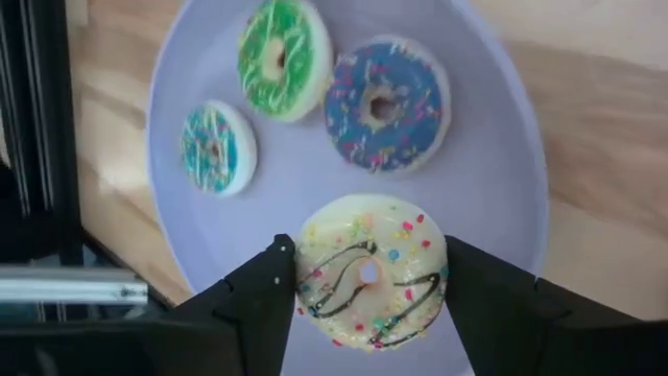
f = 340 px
**Question:** Rotating the picture 90 degrees counterclockwise, which would sit farther left, the blue donut at 386,74 or the tiny cream donut at 372,256?
A: the blue donut
B: the tiny cream donut
**Answer:** A

**Question:** A scanner reads this picture one horizontal line at a time, beginning with the bottom line. Which of the blue donut at 386,74 or the tiny cream donut at 372,256 does it reach first?
A: the blue donut
B: the tiny cream donut
**Answer:** B

